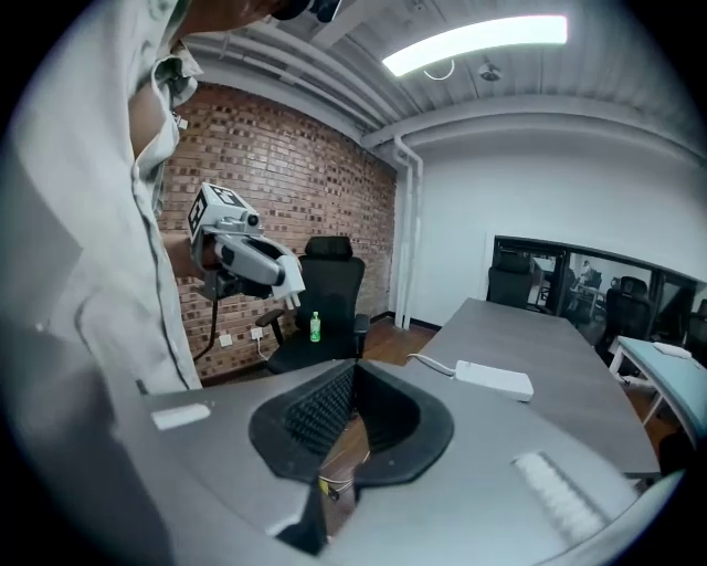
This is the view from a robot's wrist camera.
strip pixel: (494, 379)
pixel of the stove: not in this picture
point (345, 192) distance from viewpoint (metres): 1.61
